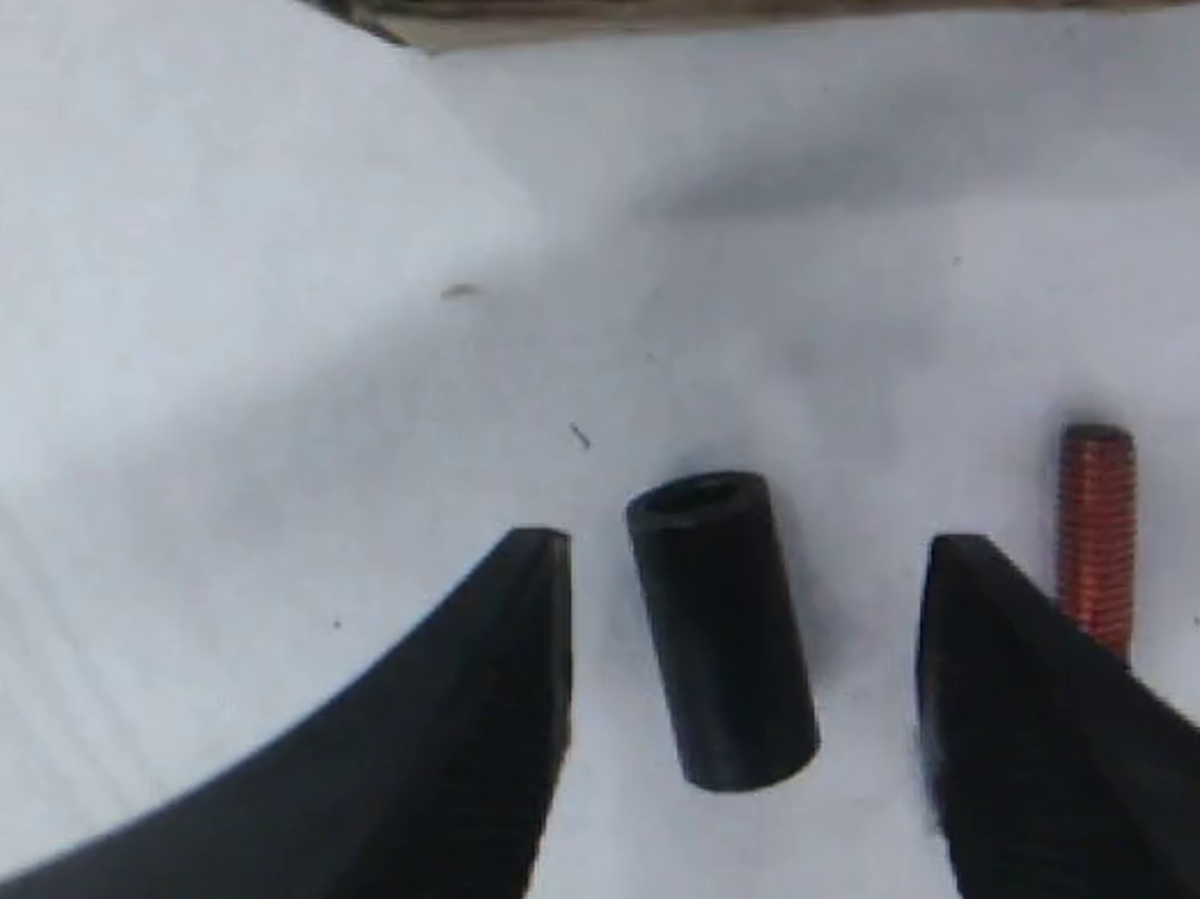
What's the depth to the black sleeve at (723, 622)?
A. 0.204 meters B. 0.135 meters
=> B
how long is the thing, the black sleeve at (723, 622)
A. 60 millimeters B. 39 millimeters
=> B
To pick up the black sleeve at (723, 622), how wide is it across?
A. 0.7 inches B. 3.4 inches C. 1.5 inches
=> A
